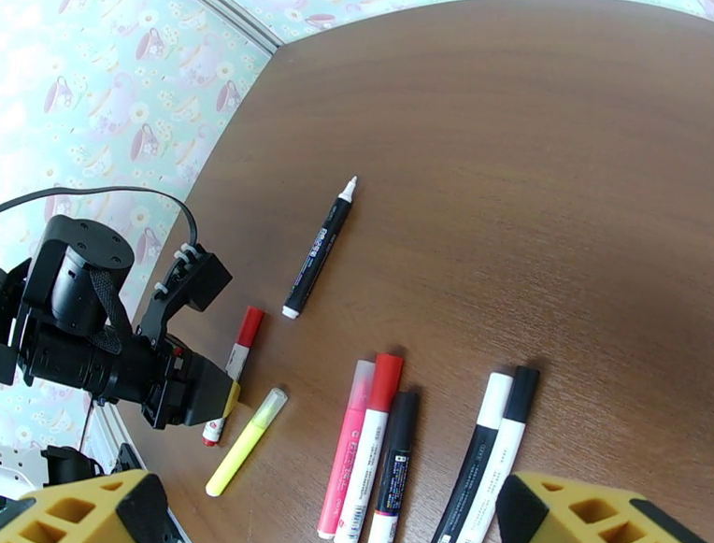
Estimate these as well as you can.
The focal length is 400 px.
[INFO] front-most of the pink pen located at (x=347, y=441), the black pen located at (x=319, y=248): The pink pen
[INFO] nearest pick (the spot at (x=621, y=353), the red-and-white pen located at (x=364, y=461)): The spot at (x=621, y=353)
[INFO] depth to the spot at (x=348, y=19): 55.6cm
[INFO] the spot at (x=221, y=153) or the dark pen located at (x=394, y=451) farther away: The spot at (x=221, y=153)
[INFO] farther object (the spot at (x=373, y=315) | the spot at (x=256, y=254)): The spot at (x=256, y=254)
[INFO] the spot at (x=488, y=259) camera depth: 25.6cm
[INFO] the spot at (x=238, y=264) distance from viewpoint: 42.9cm
